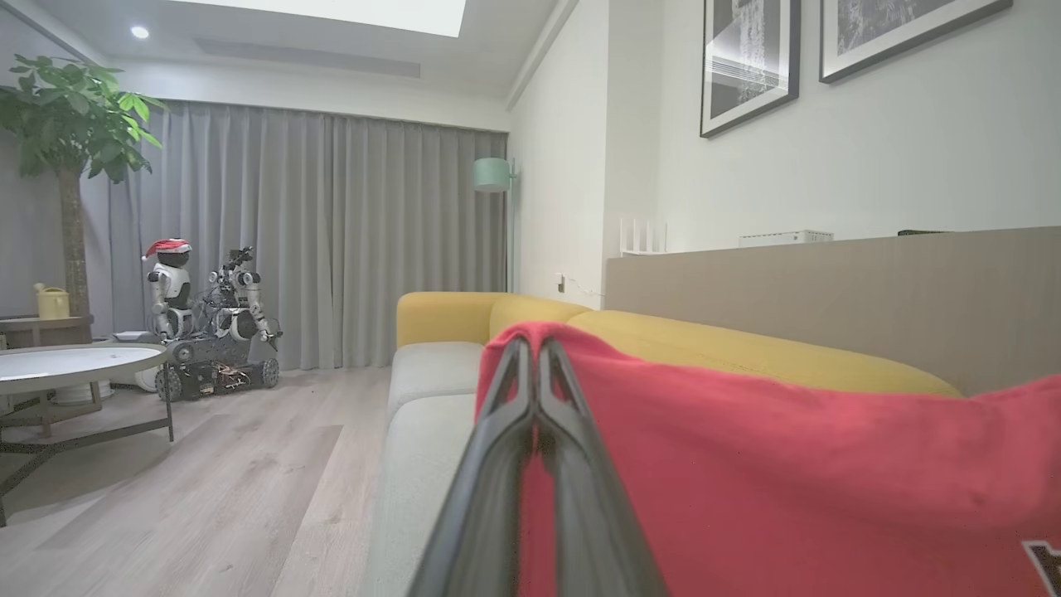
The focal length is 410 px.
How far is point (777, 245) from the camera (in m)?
0.986
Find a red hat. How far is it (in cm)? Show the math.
Position in the image: (171, 245)
Edge pixels: (146, 251), (187, 243)
Size in pixels = sqrt((187 - 146)^2 + (251 - 243)^2) = 42 px
True size: about 28.2 cm
Depth = focal length * true size / size in pixels = 410 * 28.2 / 42 = 275.3 cm
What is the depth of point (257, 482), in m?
1.510
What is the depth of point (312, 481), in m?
1.545
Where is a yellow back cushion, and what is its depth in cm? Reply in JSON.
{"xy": [665, 341], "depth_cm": 96.8}
